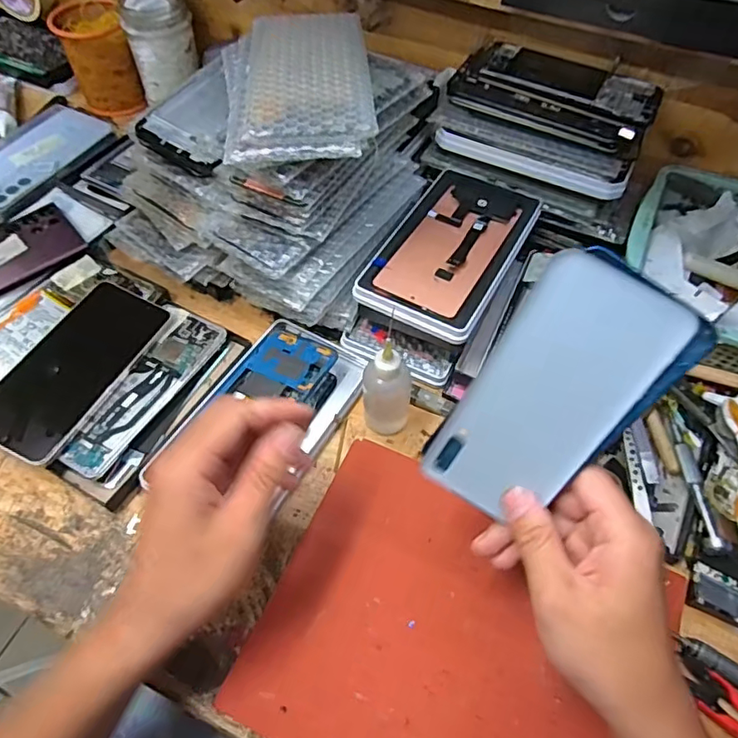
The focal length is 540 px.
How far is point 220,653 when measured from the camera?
0.352 m

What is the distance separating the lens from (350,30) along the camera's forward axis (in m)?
0.426

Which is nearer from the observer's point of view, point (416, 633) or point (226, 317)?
point (416, 633)

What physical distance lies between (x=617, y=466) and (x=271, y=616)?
0.280 m

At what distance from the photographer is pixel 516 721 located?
12.94 inches

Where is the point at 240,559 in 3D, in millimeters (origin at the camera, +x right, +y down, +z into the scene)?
(-67, 99, 282)

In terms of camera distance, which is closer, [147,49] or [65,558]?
[65,558]

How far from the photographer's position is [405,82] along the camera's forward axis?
0.433m

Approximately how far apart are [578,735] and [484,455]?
0.583 feet

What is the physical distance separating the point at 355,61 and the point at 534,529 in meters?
0.343

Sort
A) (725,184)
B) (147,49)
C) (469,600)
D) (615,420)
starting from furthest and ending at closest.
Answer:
(147,49), (725,184), (469,600), (615,420)

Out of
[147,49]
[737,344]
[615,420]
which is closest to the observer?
[615,420]

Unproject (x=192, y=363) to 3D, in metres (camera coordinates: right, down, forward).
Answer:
(-0.147, -0.005, 0.454)

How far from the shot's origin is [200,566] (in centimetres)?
27.6

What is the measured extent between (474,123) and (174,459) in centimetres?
38.7

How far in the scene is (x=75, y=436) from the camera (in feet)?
1.359

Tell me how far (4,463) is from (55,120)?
0.417 meters

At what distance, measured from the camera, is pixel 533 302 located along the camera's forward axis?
0.886 ft

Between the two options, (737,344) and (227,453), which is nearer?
(227,453)

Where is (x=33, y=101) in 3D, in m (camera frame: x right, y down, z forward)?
(-0.425, -0.339, 0.689)

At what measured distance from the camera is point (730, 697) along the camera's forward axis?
0.336 metres

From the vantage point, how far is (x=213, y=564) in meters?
0.277

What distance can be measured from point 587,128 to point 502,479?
319mm
